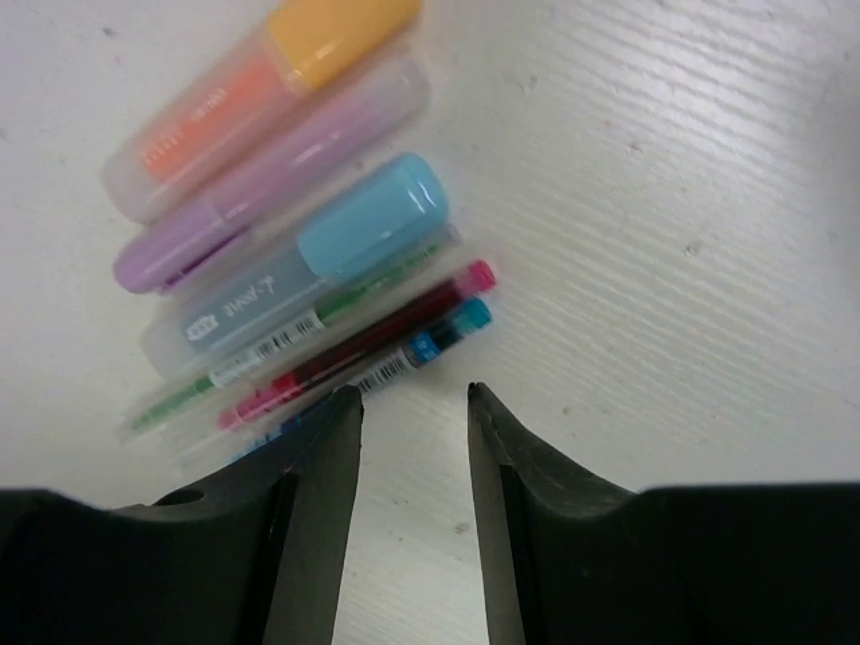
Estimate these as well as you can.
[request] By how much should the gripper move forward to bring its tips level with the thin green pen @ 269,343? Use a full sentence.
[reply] The approach-axis offset between the TCP and the thin green pen @ 269,343 is 2.9 centimeters.
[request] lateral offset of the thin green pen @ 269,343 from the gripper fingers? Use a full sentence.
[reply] To be in line with the thin green pen @ 269,343, the fingertips should slide 4.9 centimeters left.
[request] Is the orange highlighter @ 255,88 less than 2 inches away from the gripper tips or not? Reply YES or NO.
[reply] NO.
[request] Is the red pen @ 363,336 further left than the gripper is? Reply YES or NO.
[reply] YES.
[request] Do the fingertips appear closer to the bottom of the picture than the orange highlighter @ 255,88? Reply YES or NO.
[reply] YES.
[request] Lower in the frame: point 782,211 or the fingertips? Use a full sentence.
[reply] The fingertips are lower in the frame.
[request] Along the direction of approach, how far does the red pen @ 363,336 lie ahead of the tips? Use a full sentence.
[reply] The fingertips would come level with the red pen @ 363,336 after a forward move of 2.8 centimeters.
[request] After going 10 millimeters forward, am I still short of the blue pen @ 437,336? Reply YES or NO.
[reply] YES.
